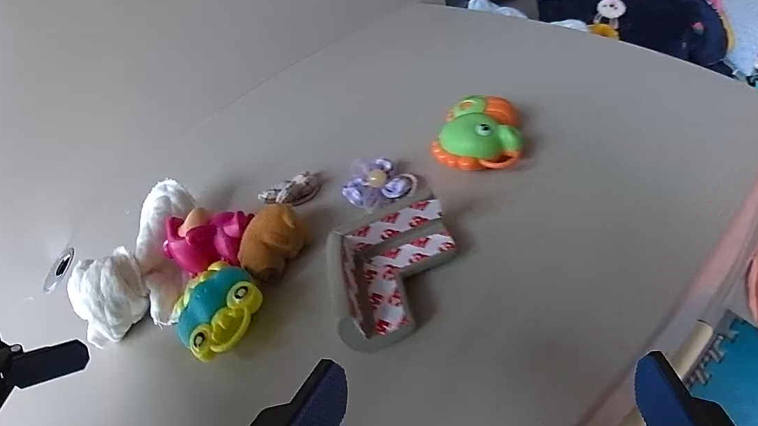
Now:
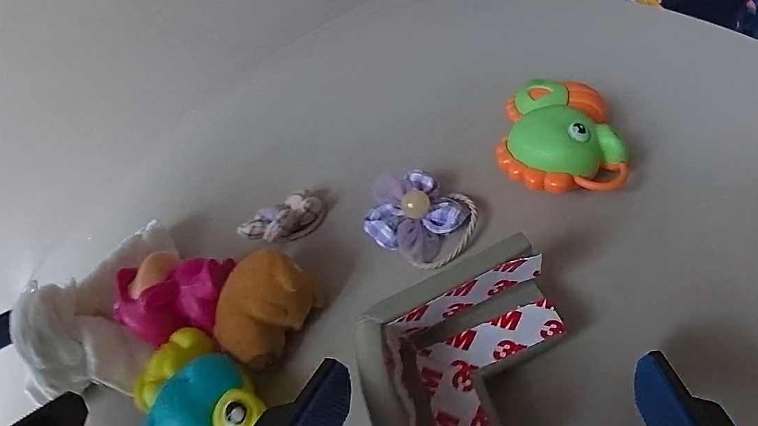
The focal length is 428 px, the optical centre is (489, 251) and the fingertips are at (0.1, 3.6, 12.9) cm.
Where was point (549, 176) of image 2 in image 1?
[461, 159]
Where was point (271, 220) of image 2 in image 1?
[281, 189]
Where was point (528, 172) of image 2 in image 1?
[449, 156]
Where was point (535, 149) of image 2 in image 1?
[453, 141]
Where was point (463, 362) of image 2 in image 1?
[390, 265]
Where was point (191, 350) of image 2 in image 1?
[220, 269]
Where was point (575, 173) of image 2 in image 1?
[480, 157]
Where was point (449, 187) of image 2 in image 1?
[402, 169]
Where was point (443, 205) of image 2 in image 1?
[395, 179]
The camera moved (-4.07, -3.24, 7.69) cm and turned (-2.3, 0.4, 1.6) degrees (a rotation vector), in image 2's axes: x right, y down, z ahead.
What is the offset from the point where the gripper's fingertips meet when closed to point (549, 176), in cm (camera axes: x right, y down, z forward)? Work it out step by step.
In image 1: (461, 159)
Lens distortion: small
Corrected for the turn = (461, 159) rotated by (2.3, -0.4, -1.6) degrees = (455, 142)
Parallax in x = 455 − 549 = -94 px
Pixels from centre = 455 − 489 = -34 px
Depth = (focal length × move right − pixels from centre × move ahead) ÷ parallax = (428 × (-4.07) − (-34) × 7.69) ÷ (-94) = (-1741.96 − (-261.46)) ÷ (-94) = -1480.5 ÷ (-94) = 15.8 cm
Right of the camera = (x − centre x) × depth ÷ focal length = (549 − 489) × 15.8 ÷ 428 = 2.2 cm
Down from the camera = (y − centre y) × depth ÷ focal length = (176 − 251) × 15.8 ÷ 428 = -2.8 cm
From the fingertips = (right, down, depth) − fingertips = (2.2, -2.8, 15.8) − (0.1, 3.6, 12.9) = (2.1, -6.4, 2.9) cm
Between the fingers? no
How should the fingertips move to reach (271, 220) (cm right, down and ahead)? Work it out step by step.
In image 1: (281, 189)
Lens distortion: too large to triangulate
Estimated depth ≈ 17.1 cm
Right of the camera ≈ -9.6 cm
Down from the camera ≈ -1.3 cm
From the fingertips = (right, down, depth) − fingertips = (-9.6, -1.3, 17.1) − (0.1, 3.6, 12.9) = (-9.7, -4.9, 4.2) cm
Between the fingers? no
